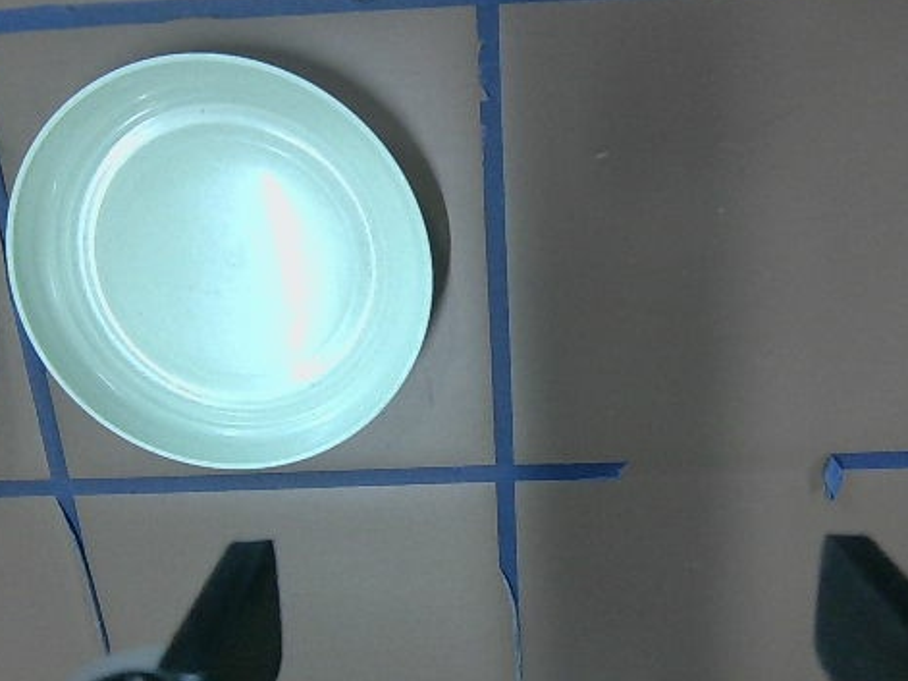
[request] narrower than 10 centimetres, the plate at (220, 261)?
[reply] No
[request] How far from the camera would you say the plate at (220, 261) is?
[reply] Maybe 43.6 centimetres.
